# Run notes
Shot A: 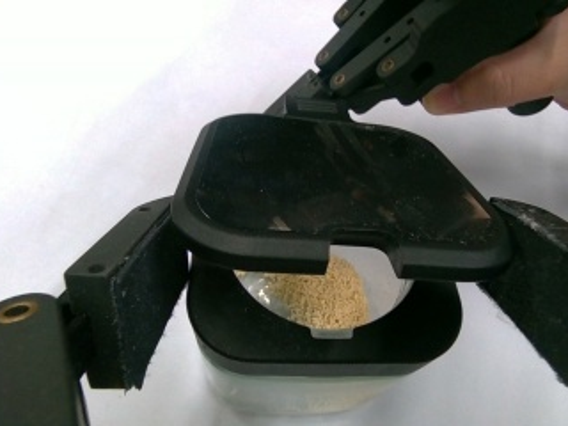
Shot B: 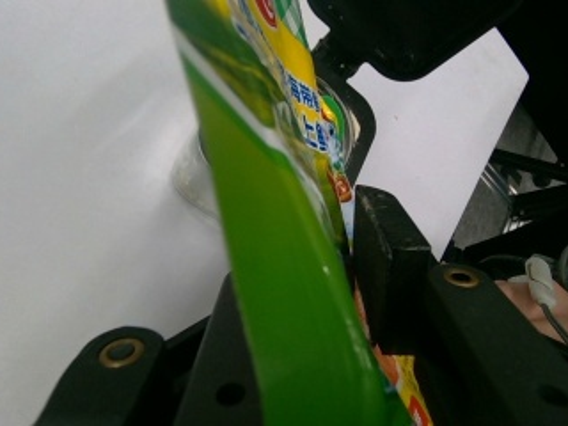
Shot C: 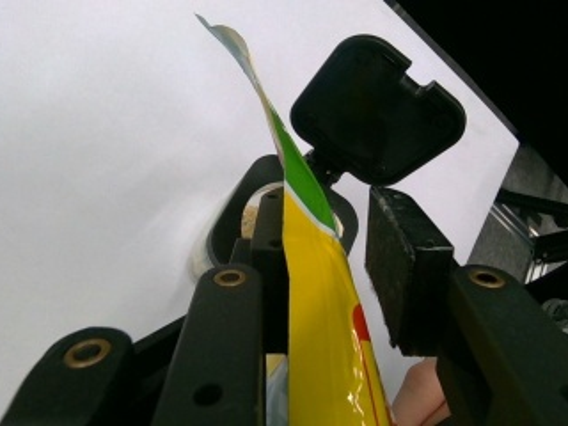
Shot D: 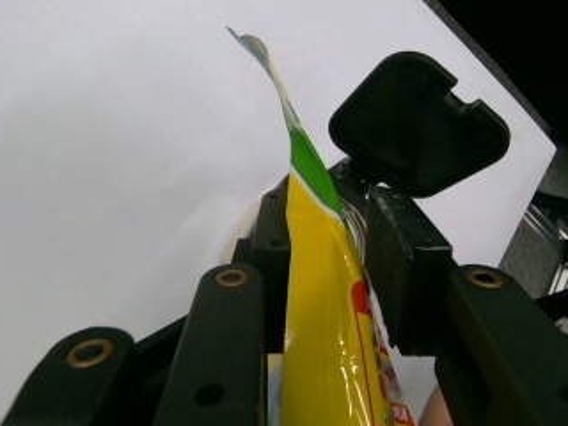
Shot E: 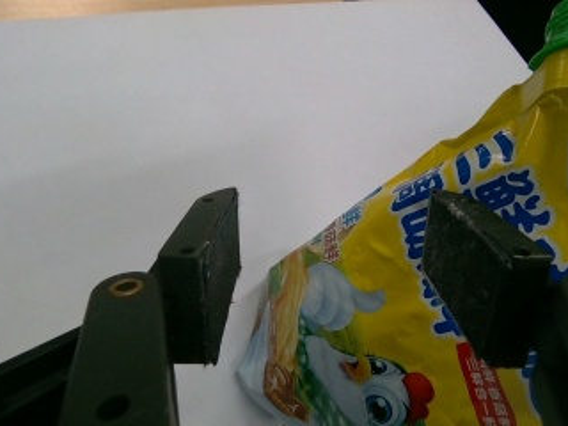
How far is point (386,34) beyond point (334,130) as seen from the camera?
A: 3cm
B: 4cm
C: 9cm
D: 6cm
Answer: C
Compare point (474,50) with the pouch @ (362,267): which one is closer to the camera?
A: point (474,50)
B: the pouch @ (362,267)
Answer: B
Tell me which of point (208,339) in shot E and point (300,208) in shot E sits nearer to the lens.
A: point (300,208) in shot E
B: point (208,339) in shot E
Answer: B
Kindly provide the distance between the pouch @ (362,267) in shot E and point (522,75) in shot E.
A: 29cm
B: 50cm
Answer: B
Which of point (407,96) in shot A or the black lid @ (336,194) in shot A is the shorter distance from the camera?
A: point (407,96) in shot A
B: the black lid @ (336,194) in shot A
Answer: B
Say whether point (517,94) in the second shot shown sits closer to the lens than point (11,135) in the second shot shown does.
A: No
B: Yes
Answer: A
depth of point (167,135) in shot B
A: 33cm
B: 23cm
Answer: B
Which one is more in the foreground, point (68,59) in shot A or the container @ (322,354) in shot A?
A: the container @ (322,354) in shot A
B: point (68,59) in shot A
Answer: A
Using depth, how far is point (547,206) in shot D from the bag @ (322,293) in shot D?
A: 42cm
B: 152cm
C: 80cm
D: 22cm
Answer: B
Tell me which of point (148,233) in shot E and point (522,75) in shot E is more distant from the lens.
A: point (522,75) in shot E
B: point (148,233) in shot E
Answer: A
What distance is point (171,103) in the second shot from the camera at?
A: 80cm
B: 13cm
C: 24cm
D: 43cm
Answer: C
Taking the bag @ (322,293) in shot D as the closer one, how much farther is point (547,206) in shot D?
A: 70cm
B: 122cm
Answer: B
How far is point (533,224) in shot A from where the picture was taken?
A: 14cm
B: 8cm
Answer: B
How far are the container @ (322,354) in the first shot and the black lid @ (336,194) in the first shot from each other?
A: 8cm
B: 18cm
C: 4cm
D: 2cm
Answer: C
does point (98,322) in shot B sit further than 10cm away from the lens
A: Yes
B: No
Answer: A
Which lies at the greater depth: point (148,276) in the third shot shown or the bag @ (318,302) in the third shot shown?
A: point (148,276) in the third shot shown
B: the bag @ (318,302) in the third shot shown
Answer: A
